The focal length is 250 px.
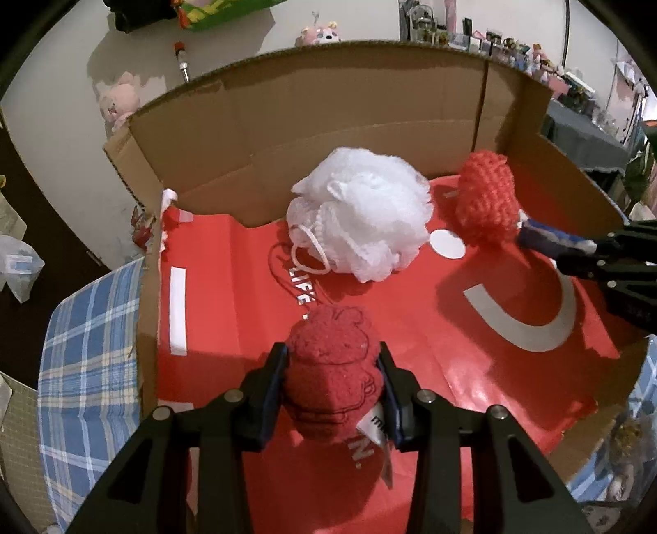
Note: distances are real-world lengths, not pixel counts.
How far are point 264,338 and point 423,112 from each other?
20.9 centimetres

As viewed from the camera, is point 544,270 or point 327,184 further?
point 544,270

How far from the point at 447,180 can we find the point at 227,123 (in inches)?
8.23

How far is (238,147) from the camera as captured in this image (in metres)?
0.145

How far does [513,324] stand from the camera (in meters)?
0.142

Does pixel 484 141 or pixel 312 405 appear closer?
pixel 312 405

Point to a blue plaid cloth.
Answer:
[90,341]

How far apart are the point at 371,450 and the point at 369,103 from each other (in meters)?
0.223

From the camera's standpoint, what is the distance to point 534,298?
15.0 centimetres

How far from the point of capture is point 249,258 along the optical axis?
18.6cm

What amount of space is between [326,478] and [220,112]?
225 millimetres

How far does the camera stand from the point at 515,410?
0.367ft

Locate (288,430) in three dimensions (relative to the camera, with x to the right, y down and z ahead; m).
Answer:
(-0.022, 0.081, 0.123)

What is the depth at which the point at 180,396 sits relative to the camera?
0.103 m

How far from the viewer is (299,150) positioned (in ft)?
0.536

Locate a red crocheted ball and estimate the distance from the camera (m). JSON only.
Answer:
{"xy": [487, 201], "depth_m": 0.155}

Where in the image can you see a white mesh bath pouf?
(361, 214)

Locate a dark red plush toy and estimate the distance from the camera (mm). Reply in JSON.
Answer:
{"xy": [333, 370], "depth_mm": 89}

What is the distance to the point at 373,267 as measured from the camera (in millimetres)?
140

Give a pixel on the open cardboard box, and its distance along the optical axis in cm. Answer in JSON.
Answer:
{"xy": [312, 115], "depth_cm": 14.3}

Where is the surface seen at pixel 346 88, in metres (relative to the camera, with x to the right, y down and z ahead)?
(0.012, -0.132, 0.131)

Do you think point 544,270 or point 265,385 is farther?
point 544,270
